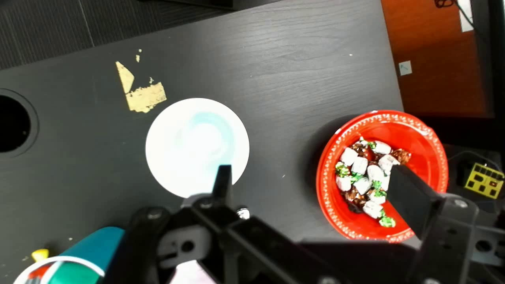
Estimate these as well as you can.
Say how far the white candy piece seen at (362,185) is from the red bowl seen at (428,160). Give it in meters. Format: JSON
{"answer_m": 0.089}
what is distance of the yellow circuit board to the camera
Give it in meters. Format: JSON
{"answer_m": 1.285}
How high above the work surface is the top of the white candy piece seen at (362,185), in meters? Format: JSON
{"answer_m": 0.021}
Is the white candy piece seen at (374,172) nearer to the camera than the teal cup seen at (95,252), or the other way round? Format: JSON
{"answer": "teal cup"}
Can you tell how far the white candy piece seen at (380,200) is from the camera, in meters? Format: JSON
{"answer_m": 0.397}
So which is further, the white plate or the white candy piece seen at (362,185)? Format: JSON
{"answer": "white candy piece"}
